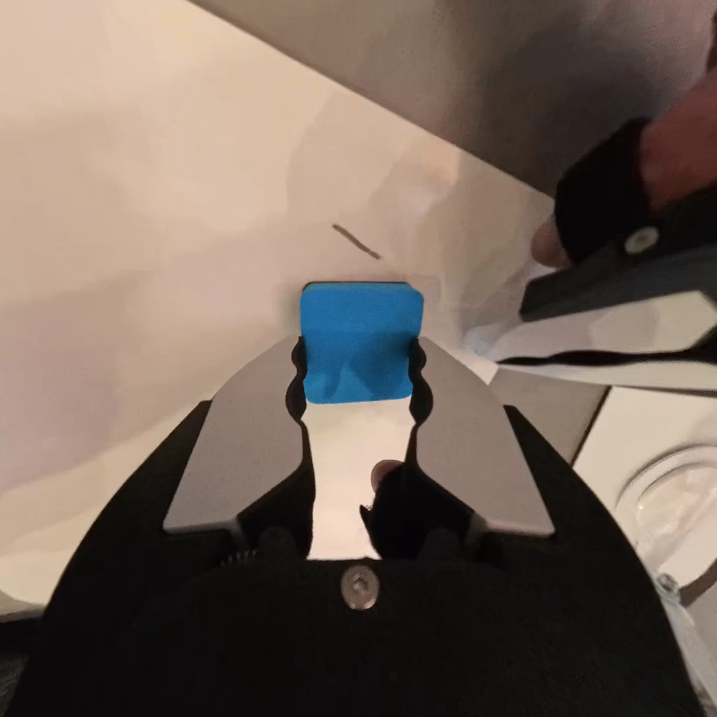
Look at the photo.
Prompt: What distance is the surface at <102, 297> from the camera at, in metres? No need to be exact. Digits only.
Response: 0.14

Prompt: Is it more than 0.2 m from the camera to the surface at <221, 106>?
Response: Nope.

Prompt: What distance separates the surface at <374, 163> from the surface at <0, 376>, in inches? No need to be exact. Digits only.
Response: 7

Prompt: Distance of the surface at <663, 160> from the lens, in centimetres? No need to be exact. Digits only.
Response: 8

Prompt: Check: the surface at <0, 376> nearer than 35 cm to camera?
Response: Yep.

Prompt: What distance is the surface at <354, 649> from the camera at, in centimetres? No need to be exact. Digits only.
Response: 4

